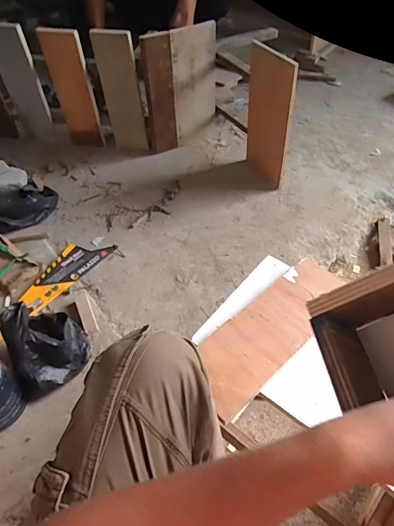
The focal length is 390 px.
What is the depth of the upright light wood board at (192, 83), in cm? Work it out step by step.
Edges: (176, 29), (183, 144)
Actual size ≈ 35.7 cm
Apparent size = √((183 − 176)² + (144 − 29)²) = 115 px
Distance from the camera = focal length × actual size ÷ apparent size = 390 × 35.7 ÷ 115 = 121.1 cm
